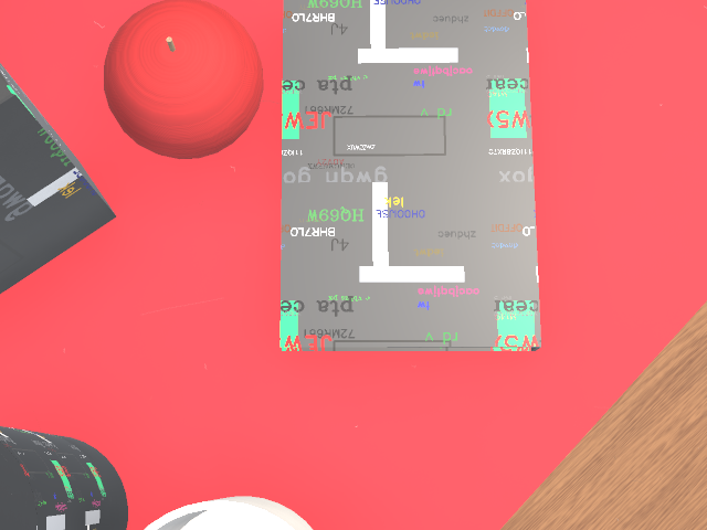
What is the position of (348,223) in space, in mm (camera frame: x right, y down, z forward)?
(-2, -20, 491)

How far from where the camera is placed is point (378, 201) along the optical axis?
0.49 meters

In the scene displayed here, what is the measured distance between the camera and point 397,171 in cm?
49.6

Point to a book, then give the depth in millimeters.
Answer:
(408,177), 496 millimeters

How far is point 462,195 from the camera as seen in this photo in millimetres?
495

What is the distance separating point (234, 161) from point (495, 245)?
0.14 m

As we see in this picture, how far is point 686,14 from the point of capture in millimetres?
534

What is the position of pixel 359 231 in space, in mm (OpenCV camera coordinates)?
(3, -16, 490)

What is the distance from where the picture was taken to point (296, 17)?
512 mm

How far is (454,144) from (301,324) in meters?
0.12

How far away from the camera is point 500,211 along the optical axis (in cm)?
49.3

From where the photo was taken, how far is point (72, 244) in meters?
0.50

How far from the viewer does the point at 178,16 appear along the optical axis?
17.97 inches

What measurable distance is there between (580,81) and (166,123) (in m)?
0.21

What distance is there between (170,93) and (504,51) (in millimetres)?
171
